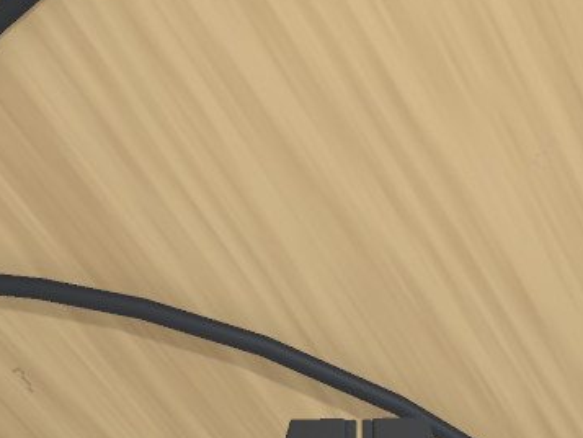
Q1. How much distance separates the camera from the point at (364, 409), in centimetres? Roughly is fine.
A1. 16 centimetres

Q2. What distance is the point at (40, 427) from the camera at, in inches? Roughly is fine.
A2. 7 inches

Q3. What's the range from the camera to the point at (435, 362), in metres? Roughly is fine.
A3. 0.15 metres

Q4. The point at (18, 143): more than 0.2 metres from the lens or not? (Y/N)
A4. N

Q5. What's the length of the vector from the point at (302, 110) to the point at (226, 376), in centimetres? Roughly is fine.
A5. 6 centimetres

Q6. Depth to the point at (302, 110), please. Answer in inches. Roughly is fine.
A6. 5 inches

